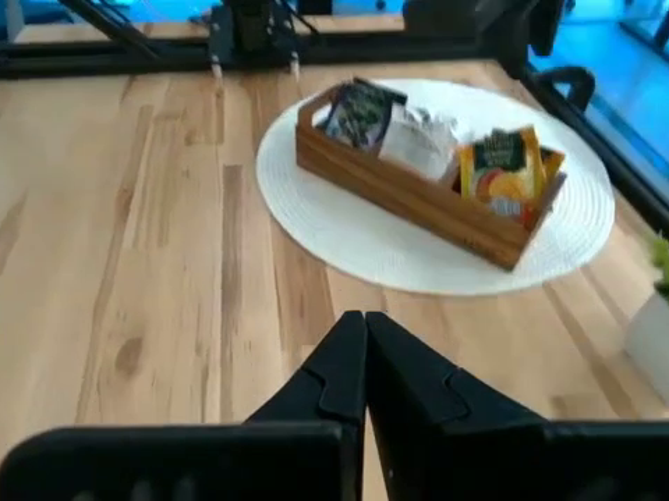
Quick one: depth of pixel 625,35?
285.0 centimetres

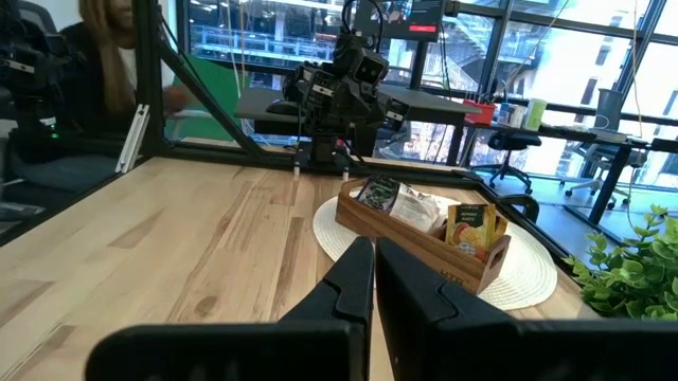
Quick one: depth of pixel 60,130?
73.7 centimetres

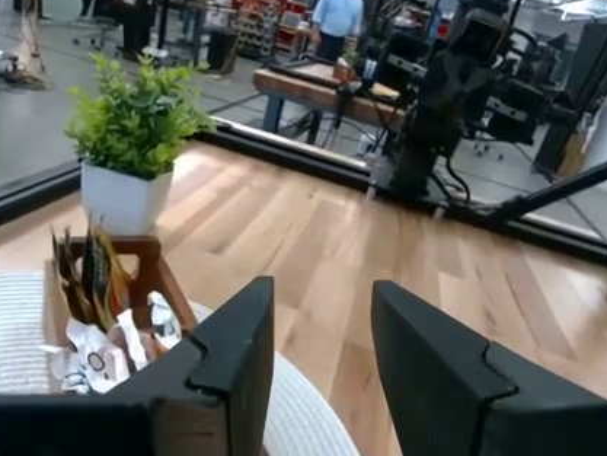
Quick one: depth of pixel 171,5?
434.3 centimetres

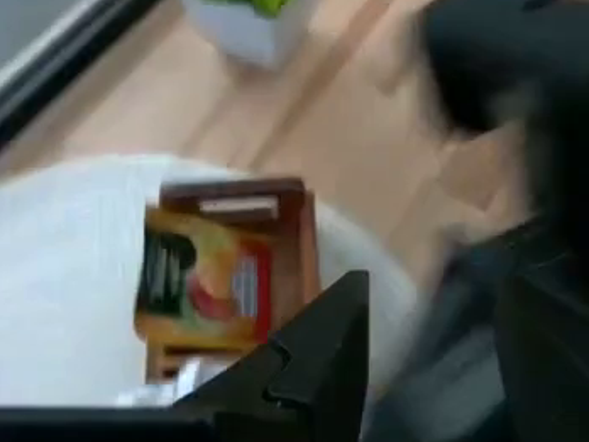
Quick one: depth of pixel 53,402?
31.1 centimetres

